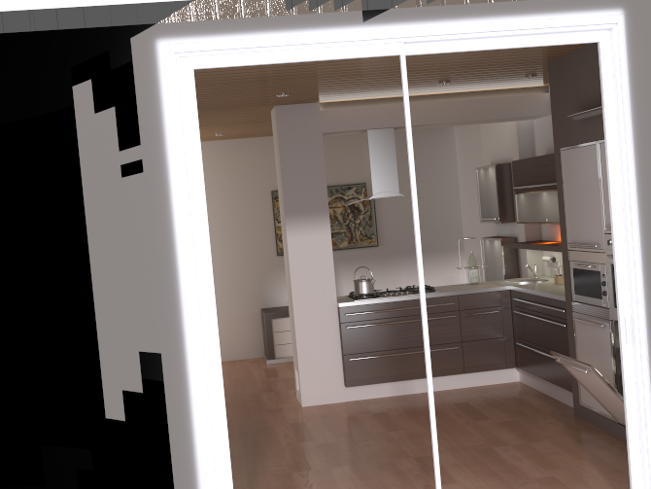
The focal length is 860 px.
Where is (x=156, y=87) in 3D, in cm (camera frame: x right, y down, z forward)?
(-80, -75, 409)

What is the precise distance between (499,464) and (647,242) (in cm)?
191

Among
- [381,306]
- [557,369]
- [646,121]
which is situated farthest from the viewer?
[381,306]

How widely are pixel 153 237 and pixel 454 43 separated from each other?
179 cm

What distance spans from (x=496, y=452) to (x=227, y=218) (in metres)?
5.47

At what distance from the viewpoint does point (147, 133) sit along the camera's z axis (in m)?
4.09

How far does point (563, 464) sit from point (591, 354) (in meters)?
1.08

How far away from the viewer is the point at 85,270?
4.06 meters

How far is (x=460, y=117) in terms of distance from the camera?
7.88m

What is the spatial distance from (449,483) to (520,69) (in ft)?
10.8

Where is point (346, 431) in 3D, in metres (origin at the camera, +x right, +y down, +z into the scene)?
(0.16, 1.47, 6.77)

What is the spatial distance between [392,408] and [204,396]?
349 cm

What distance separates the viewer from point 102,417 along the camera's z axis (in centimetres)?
409

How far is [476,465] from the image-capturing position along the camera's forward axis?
18.5ft

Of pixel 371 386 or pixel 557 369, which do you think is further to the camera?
pixel 371 386

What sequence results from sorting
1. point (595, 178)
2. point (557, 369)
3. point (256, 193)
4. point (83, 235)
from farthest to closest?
point (256, 193), point (557, 369), point (595, 178), point (83, 235)

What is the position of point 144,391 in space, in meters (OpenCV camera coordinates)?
(-0.87, 0.71, 4.12)

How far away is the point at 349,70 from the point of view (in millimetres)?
6045

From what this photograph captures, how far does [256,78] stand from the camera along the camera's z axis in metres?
6.00

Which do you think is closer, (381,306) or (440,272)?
(381,306)

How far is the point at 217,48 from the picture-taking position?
4.13 metres

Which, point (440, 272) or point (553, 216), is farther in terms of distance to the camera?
point (440, 272)

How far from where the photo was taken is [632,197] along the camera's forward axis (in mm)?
4476
